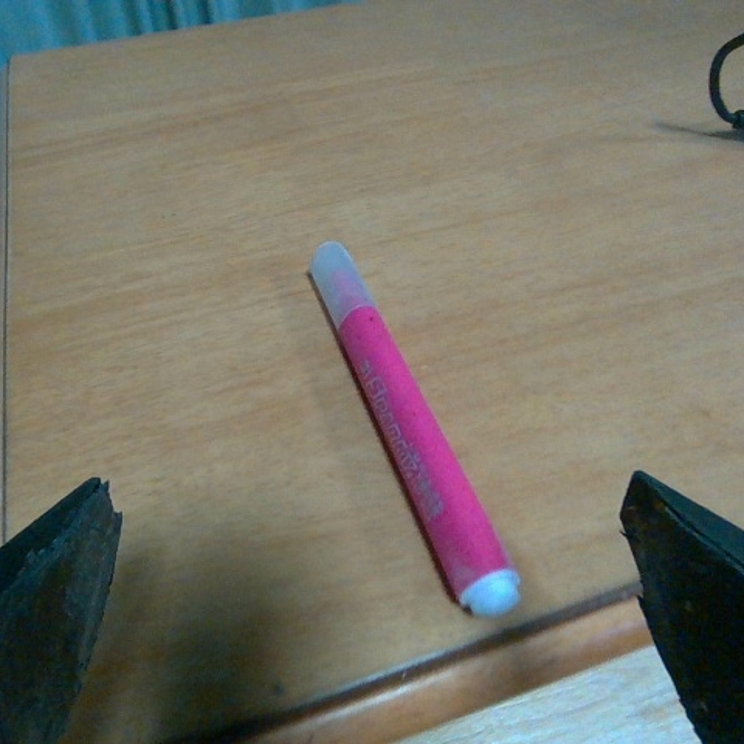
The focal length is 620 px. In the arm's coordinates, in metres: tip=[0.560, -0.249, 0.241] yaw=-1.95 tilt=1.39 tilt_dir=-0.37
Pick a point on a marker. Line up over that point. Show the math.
Marker: at (413, 427)
Spot straight below the gripper: (348, 667)
Offset right in the image ≈ 0.020 m
Offset up in the image ≈ 0.054 m
Image right, in the arm's axes = (cos(yaw), sin(yaw)) = (cos(-1.95), sin(-1.95)) = (-0.370, -0.929)
Image up, in the arm's axes = (-sin(yaw), cos(yaw)) = (0.929, -0.370)
Move = offset right × image right + offset up × image up = 0.020 × (-0.370, -0.929) + 0.054 × (0.929, -0.370) = (0.043, -0.039) m
Target = tip + move = (0.560, -0.249) + (0.043, -0.039) = (0.603, -0.288) m
Distance to move = √(0.043² + (-0.039)²) = 0.058 m
Lined up already (within 0.02 m)? 0.058 ≥ 0.02, so no
